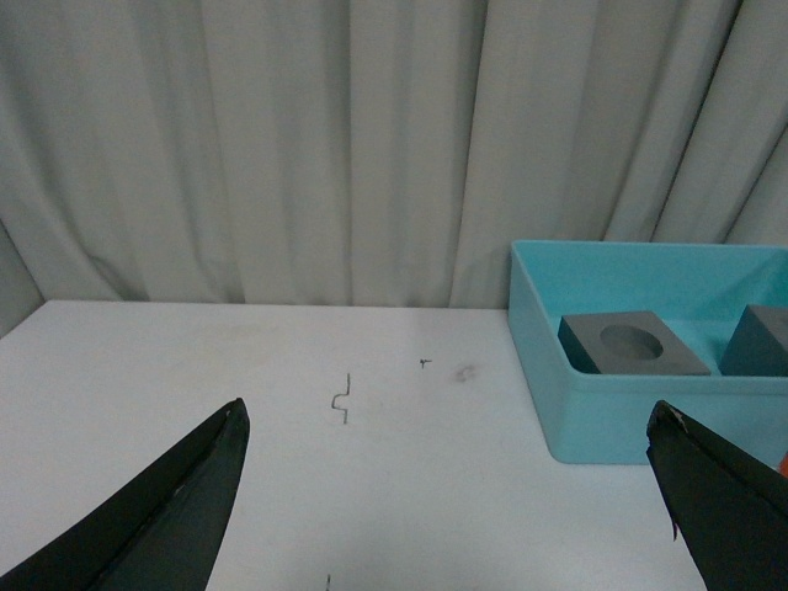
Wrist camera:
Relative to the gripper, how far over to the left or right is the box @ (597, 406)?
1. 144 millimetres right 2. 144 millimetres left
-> 1.
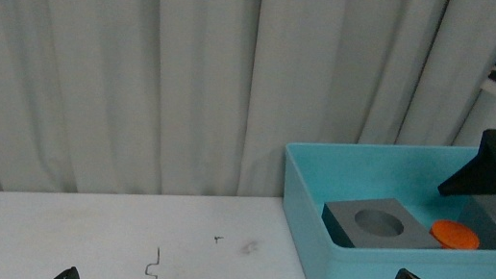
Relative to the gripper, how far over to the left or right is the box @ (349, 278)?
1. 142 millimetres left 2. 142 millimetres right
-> 2.
